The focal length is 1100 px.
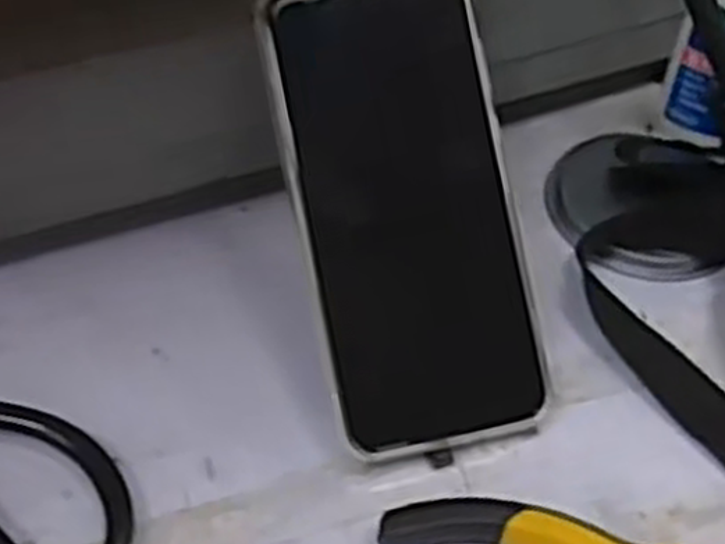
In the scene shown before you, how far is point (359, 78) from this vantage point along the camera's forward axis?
0.384m

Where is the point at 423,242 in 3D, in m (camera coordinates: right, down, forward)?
(0.021, -0.010, 0.383)

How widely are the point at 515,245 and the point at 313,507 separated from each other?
115 mm

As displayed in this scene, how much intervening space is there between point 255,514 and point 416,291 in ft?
0.306

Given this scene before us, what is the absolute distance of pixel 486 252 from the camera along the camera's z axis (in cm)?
38.7

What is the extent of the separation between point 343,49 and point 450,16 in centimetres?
4.0

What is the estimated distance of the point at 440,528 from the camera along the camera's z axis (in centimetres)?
35.0

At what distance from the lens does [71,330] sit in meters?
0.410

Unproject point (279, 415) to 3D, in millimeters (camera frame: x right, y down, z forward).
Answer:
(-30, 51, 388)

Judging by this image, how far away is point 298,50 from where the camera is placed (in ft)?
1.245

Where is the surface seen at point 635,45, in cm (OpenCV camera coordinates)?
(11.8, -9.8, 49.5)

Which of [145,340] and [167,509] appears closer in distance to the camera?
[167,509]

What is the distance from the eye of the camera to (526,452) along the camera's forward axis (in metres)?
0.383

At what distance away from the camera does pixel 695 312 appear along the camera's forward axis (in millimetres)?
430

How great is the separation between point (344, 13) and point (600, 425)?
0.555ft

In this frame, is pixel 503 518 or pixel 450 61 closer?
pixel 503 518

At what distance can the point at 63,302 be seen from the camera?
16.56 inches

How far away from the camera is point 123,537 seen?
1.143 ft

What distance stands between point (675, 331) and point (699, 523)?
8.3cm

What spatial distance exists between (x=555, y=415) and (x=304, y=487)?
0.095 metres
